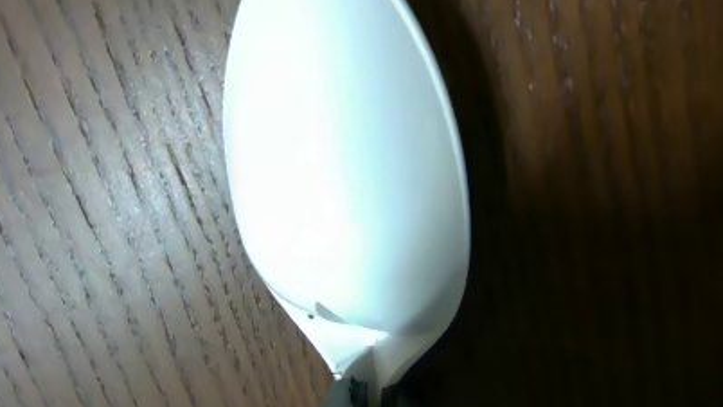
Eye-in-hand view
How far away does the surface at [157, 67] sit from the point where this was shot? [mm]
85
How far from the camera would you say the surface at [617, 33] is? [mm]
73
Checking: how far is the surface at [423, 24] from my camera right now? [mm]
77
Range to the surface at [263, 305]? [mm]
96
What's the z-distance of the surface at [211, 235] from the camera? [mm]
93
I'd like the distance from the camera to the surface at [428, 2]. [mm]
76
